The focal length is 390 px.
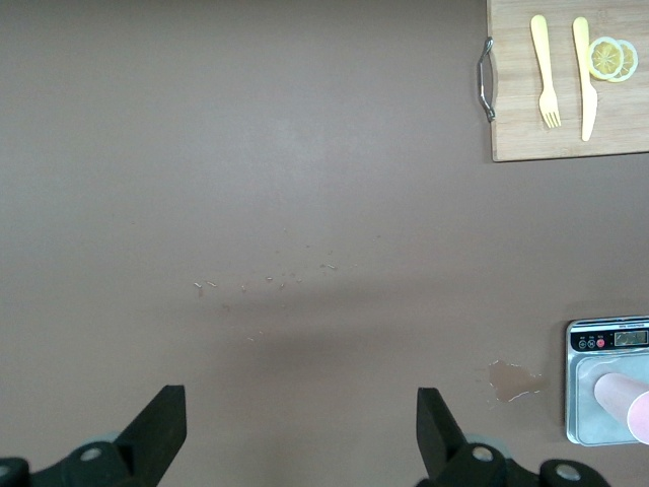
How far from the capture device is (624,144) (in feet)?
1.940

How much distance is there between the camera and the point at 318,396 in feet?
2.019

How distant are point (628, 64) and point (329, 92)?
44.5 centimetres

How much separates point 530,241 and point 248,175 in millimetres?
444

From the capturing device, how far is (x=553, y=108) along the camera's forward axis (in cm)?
57.7

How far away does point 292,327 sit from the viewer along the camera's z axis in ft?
1.981

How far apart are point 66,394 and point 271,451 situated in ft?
1.075

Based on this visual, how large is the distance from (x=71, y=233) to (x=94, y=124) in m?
0.164

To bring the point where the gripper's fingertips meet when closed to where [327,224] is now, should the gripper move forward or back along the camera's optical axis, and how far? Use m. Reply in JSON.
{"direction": "forward", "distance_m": 0.427}

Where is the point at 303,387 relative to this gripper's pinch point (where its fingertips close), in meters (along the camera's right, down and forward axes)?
(-0.027, 0.155, 0.449)

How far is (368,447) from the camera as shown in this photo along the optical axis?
0.627 meters

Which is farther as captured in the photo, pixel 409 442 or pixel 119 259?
pixel 409 442

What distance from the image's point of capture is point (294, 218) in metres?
0.588

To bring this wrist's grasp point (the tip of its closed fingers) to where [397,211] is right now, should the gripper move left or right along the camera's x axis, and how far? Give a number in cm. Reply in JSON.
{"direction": "right", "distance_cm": 11.5}

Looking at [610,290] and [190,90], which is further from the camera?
[610,290]

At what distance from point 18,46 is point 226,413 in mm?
609

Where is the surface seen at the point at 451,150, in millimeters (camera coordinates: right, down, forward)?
(186, -146, 589)

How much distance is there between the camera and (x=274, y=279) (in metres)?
0.595

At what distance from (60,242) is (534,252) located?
28.32 inches

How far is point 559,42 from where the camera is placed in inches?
22.51

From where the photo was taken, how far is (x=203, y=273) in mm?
590

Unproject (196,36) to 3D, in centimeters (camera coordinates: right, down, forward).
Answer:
(-18.8, -30.3, 55.6)

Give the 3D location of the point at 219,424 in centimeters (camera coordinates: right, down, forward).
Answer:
(-16.9, 27.7, 61.3)

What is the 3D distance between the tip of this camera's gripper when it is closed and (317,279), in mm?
435
